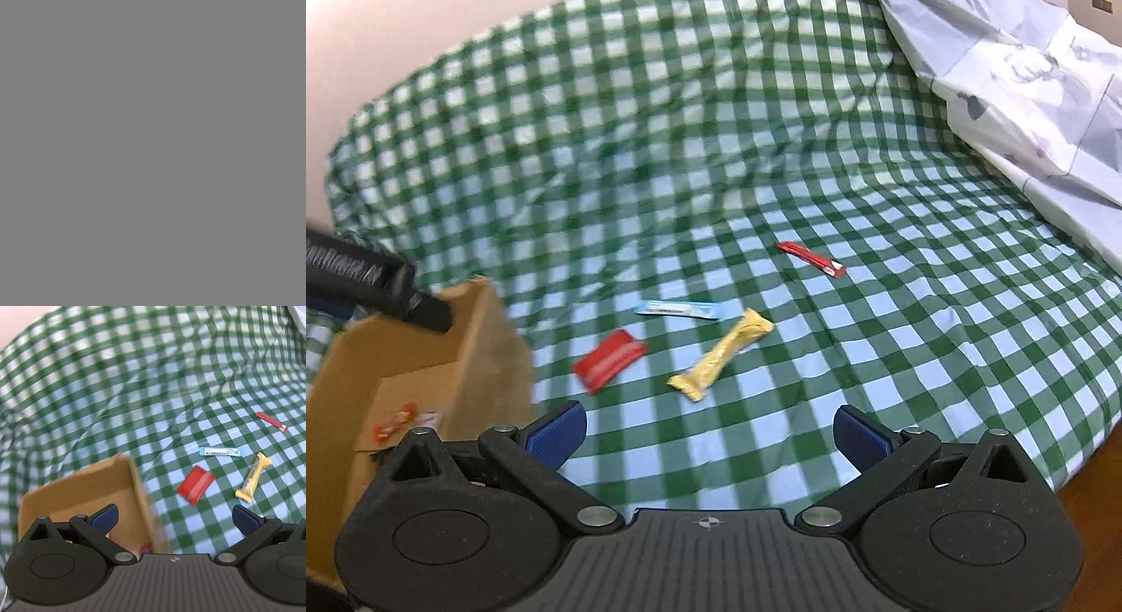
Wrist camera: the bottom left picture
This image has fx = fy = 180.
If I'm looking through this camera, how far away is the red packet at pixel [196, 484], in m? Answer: 0.366
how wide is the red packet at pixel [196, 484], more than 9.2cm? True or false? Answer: False.
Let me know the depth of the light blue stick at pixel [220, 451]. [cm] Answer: 40.4
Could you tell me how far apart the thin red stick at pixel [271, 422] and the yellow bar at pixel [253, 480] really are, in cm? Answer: 20.4
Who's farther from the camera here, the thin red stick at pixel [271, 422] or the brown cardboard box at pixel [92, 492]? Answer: thin red stick
